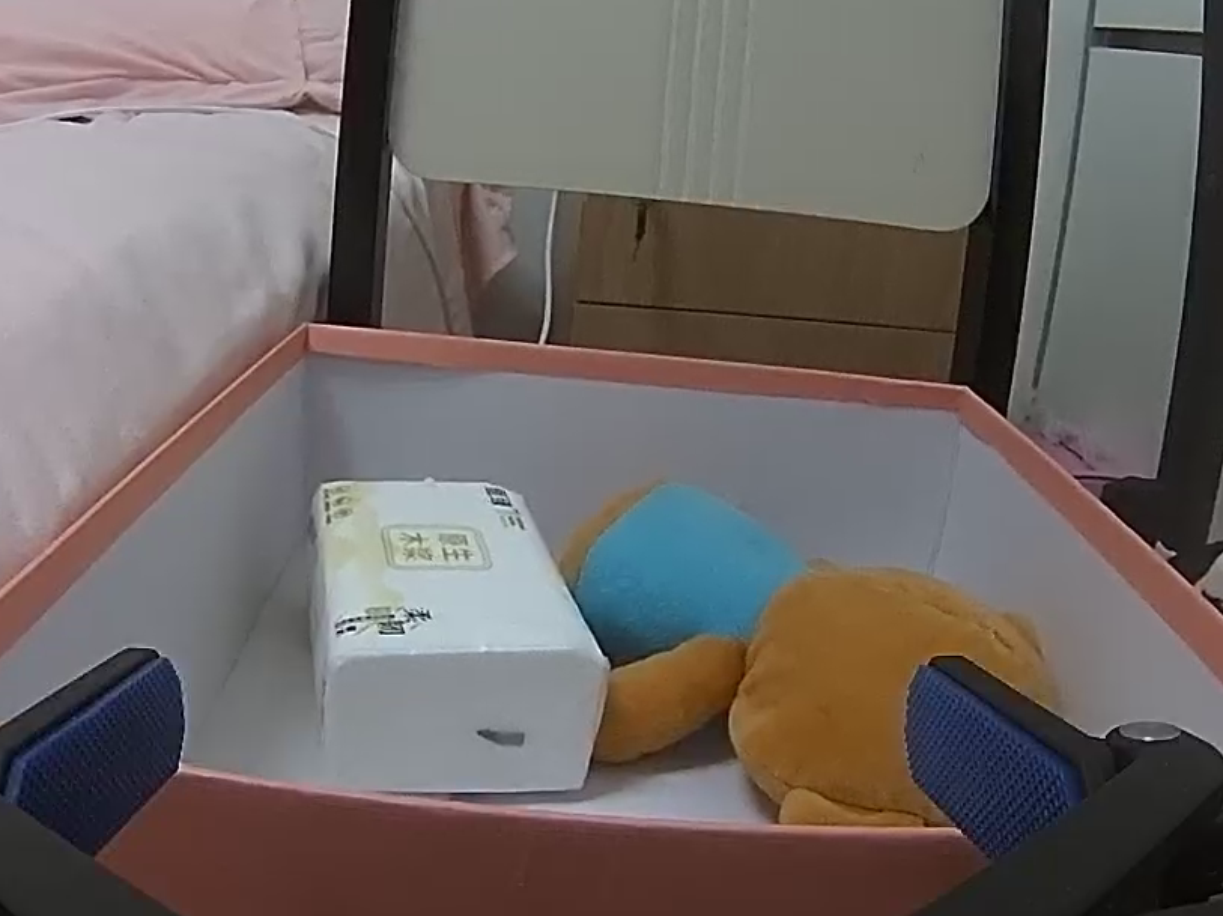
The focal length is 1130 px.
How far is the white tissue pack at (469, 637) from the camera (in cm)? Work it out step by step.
Real size: about 8.8 cm
Edge pixels: (313, 637), (593, 637)
Size in pixels = 593 - 313 = 280 px
Depth = focal length * real size / size in pixels = 1130 * 8.8 / 280 = 35.5 cm
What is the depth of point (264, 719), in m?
0.379
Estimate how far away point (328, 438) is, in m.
0.501
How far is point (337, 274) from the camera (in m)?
0.530
